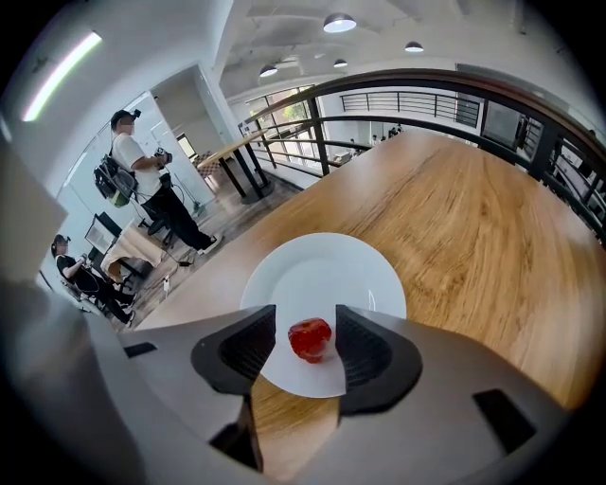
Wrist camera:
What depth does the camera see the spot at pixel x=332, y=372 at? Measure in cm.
9.7 centimeters
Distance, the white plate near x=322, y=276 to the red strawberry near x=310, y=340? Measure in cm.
7.3 centimeters
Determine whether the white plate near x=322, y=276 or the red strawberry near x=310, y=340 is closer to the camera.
the red strawberry
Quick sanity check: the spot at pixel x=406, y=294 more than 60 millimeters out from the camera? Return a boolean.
true
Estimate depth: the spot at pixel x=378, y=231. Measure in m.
0.165 meters
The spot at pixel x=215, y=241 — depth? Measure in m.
1.392 meters
